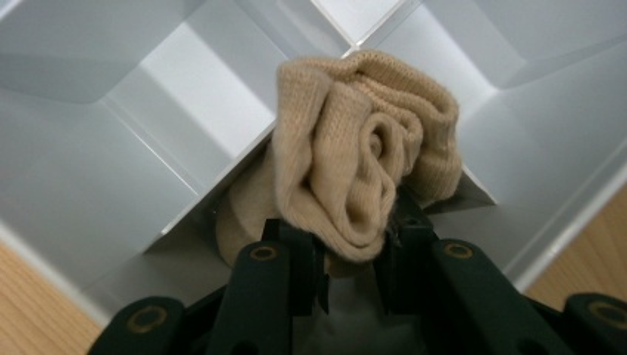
Q1. depth of the surface at <428, 113>
Tell me briefly.
A1. 8 cm, roughly.

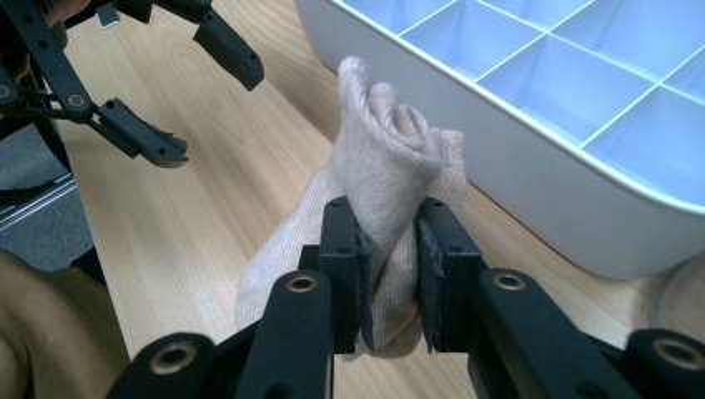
Q2. depth of the surface at <147, 82>
Tell me briefly.
A2. 34 cm, roughly.

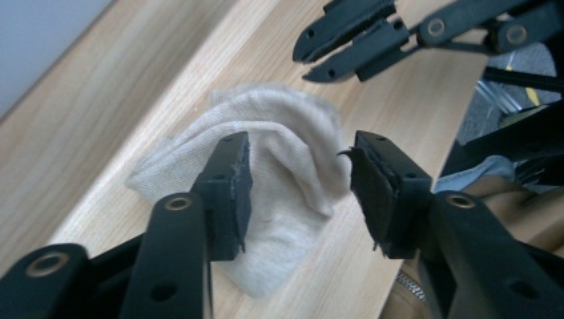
Q3. depth of the surface at <393, 63>
Tell me briefly.
A3. 11 cm, roughly.

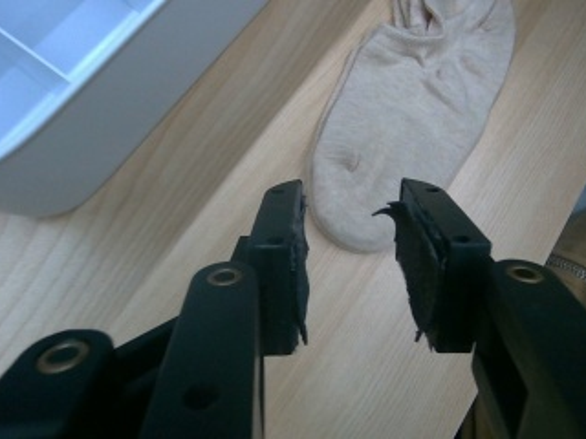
Q4. depth of the surface at <420, 92>
Tell me briefly.
A4. 23 cm, roughly.

